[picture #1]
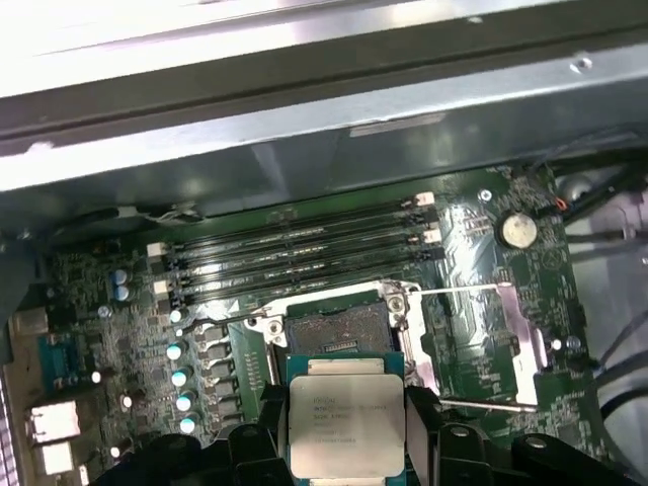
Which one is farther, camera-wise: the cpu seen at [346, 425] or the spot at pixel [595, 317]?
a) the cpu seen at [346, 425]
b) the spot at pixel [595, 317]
b)

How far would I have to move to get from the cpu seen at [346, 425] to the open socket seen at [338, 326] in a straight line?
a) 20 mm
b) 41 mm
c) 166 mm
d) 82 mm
d)

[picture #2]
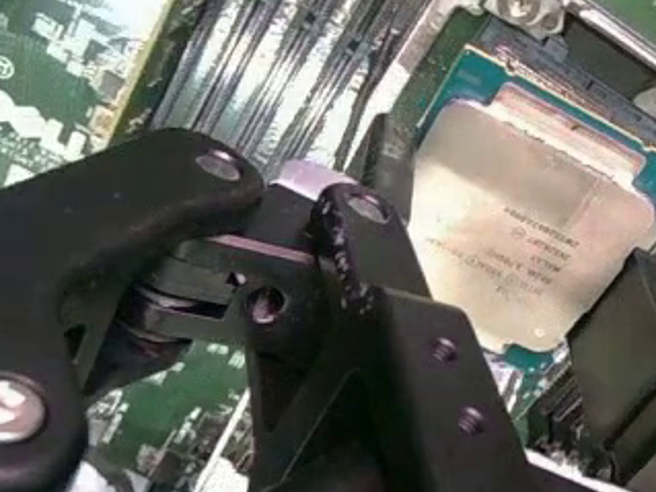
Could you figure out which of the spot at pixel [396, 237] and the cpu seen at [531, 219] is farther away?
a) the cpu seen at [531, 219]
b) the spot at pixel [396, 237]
a)

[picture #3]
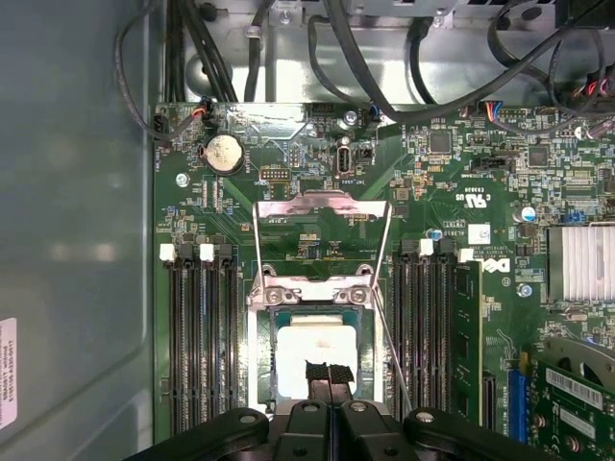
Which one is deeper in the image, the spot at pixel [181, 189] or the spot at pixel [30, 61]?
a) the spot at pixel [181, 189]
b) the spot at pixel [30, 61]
a)

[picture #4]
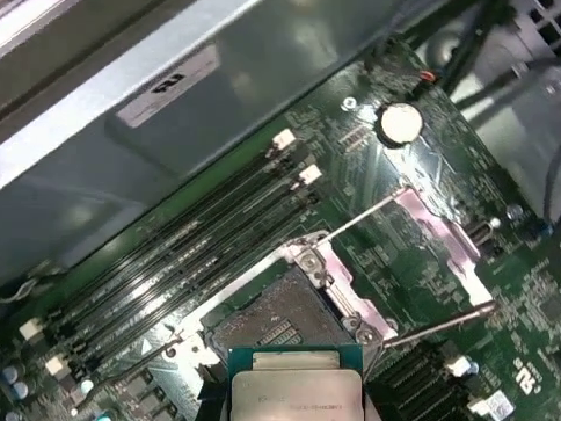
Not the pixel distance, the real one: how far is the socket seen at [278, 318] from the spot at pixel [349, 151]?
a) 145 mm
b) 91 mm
b)

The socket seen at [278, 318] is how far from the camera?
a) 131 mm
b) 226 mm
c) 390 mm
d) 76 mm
b)

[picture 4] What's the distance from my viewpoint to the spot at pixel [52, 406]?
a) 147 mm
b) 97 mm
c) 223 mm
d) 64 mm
c)

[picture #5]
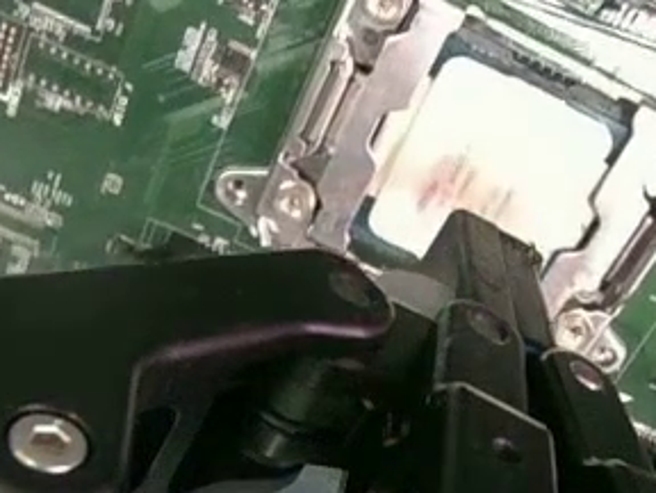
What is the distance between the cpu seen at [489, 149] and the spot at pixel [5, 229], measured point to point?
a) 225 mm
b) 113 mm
b)

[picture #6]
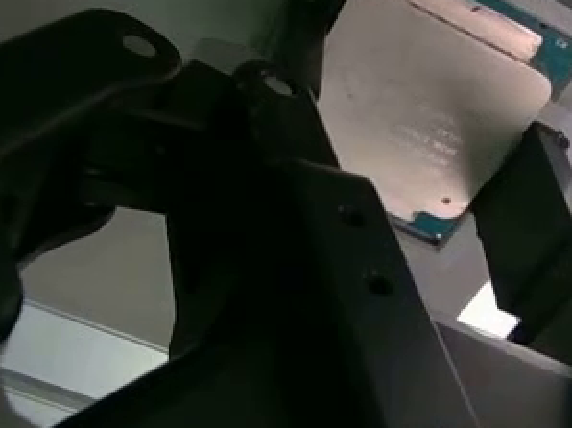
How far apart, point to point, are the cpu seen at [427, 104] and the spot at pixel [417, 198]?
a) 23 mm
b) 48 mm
a)

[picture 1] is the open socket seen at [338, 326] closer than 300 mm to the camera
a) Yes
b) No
a)

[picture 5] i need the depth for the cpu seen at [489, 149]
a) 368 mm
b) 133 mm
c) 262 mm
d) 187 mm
d)

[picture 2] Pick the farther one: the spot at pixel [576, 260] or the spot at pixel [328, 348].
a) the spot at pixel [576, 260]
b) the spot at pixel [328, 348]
a)

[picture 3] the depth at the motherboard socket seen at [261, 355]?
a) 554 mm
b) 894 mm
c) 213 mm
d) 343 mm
c)

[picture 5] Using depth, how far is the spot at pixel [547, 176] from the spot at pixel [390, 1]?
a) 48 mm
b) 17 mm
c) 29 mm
a)

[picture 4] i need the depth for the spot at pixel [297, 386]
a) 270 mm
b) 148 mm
b)

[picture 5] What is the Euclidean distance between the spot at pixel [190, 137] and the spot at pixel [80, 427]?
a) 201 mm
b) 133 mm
b)

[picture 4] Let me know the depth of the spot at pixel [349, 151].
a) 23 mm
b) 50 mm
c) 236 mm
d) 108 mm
c)

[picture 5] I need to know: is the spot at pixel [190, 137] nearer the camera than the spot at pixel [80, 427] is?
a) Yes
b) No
b)

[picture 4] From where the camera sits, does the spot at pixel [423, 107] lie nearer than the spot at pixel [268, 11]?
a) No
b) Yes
a)

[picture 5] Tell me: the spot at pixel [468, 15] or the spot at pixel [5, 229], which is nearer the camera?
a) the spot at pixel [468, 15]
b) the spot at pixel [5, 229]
a)

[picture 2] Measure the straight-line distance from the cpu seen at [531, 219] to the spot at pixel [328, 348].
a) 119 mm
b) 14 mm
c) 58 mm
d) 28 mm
c)

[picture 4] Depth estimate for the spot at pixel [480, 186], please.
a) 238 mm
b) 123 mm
a)

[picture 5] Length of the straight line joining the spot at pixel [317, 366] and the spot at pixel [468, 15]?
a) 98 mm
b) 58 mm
a)

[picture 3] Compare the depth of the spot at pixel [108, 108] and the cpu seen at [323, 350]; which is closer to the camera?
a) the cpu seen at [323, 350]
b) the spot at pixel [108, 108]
b)

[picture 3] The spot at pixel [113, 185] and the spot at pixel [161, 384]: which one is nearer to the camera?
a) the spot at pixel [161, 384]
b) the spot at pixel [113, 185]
b)

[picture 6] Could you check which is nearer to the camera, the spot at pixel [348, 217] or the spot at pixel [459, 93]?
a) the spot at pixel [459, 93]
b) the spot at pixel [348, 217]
b)

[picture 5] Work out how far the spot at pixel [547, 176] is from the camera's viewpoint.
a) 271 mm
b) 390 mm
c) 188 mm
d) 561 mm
c)

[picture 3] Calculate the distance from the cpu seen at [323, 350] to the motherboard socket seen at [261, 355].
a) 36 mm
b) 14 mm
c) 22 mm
a)

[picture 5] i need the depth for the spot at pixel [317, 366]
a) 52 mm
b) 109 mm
b)

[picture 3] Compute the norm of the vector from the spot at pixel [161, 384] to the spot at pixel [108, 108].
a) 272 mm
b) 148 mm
b)

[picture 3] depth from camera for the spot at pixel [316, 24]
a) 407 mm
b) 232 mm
b)

